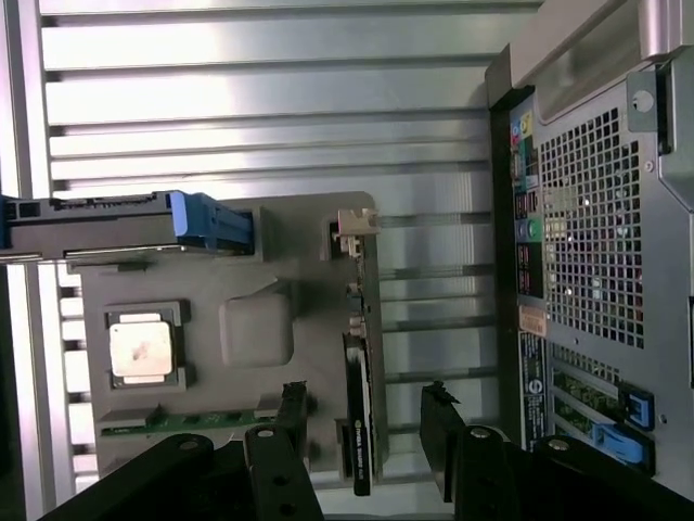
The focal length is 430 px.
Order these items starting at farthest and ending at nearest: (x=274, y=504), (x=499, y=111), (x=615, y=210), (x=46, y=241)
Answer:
(x=499, y=111)
(x=615, y=210)
(x=46, y=241)
(x=274, y=504)

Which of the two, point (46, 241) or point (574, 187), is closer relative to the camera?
point (46, 241)

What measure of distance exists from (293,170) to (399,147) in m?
0.082

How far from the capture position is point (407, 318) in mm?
326

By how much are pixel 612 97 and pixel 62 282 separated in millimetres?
368

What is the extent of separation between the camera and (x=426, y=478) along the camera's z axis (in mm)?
331

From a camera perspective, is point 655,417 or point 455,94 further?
point 455,94

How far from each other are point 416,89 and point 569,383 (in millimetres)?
231

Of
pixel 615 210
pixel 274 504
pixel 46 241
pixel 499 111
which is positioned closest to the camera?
pixel 274 504

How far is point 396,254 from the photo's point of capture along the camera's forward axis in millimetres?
324

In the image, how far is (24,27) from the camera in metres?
0.313

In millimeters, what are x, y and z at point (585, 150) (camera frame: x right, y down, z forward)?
(125, -60, 222)

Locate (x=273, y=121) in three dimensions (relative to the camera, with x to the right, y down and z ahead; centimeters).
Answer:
(-5.4, -10.8, 31.8)

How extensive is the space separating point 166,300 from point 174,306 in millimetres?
14

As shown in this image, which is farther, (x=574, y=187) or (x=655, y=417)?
(x=574, y=187)

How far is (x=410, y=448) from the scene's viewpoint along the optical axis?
12.98 inches

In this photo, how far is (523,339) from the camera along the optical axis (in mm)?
310

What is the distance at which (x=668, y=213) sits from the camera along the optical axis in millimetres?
167

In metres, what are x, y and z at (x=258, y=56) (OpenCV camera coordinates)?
(-0.065, -0.155, 0.316)

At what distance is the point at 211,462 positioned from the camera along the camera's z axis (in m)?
0.097

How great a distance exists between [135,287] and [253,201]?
0.106 m

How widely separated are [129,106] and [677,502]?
36.3 cm

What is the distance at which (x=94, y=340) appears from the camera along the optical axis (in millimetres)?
309
